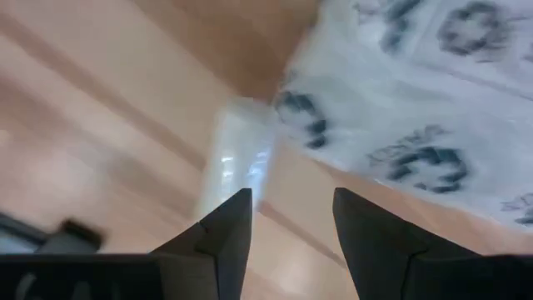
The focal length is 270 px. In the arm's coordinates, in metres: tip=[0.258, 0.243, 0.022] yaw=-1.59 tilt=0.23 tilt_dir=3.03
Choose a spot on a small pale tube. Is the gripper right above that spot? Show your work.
Small pale tube: pixel (237, 162)
Going straight down, the gripper lands at: (288, 154)
Gap right in the image ≈ -0.025 m
Gap up in the image ≈ -0.003 m
Image right, in the arm's axes = (cos(yaw), sin(yaw)) = (cos(-1.59), sin(-1.59)) = (-0.019, -1.000)
Image up, in the arm's axes = (-sin(yaw), cos(yaw)) = (1.000, -0.019)
Move = gap right · image right + gap up · image up = -0.025 · (-0.019, -1.000) + (-0.003) · (1.000, -0.019) = (-0.003, 0.025) m
Target = tip + move = (0.258, 0.243) + (-0.003, 0.025) = (0.255, 0.268) m
Distance to move = √((-0.003)² + 0.025²) = 0.025 m
Lined up (within 0.02 m)? 0.025 ≥ 0.02, so no
